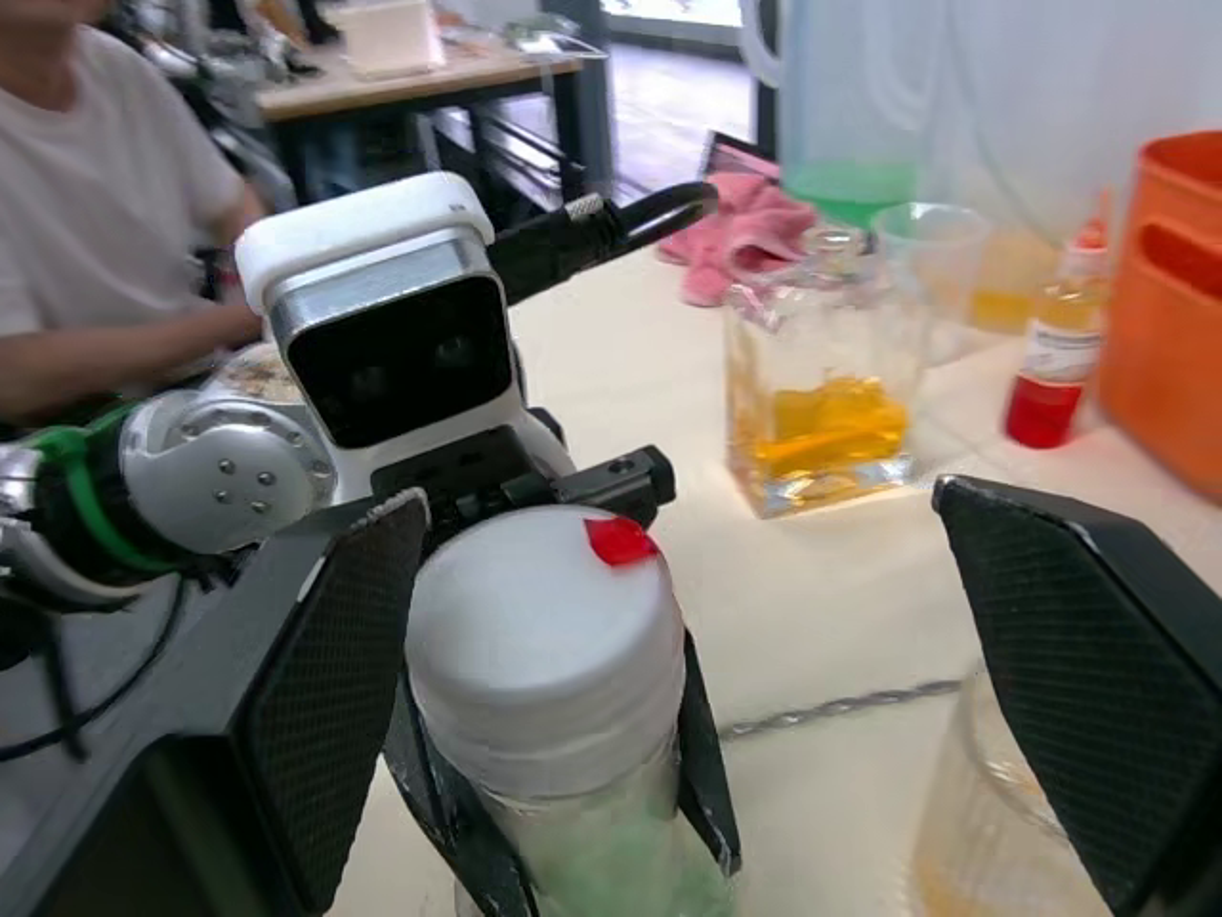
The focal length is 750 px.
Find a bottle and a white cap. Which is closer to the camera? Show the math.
Bottle: pixel (1066, 310), depth ≈ 39.7 cm
White cap: pixel (545, 650), depth ≈ 9.6 cm
Comparison: 9.6 < 39.7
Closer: white cap
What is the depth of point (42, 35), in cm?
81.3
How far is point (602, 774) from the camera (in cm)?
10.6
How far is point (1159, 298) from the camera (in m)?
0.38
